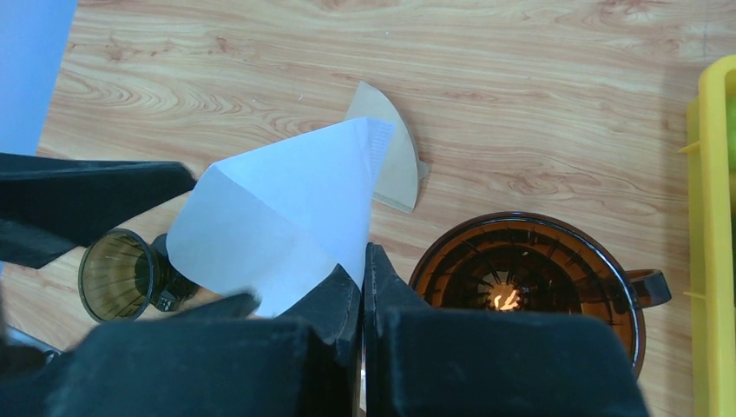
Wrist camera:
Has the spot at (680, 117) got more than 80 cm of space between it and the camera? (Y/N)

N

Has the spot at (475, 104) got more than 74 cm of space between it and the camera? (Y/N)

N

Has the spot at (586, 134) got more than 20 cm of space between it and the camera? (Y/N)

Y

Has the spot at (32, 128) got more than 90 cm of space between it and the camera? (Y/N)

N

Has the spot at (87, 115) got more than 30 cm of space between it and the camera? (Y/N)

Y

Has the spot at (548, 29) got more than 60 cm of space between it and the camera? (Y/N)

N

